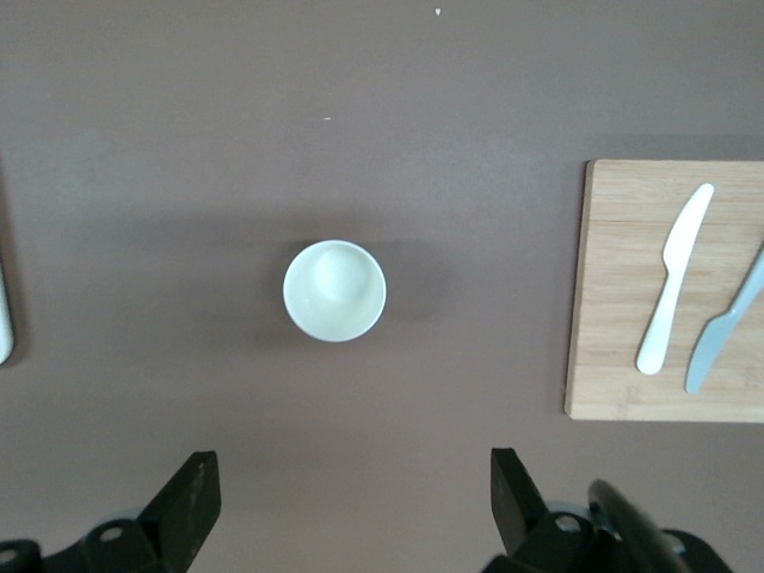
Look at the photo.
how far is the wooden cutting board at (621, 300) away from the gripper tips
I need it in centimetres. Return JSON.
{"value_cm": 33.4}
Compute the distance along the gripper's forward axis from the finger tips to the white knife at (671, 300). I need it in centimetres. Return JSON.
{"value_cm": 24.4}
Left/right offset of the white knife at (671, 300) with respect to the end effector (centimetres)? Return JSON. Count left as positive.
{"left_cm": -26.7}
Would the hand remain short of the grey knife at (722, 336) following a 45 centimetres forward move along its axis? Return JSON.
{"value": false}
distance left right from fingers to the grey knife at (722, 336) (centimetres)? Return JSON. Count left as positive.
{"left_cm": -31.8}
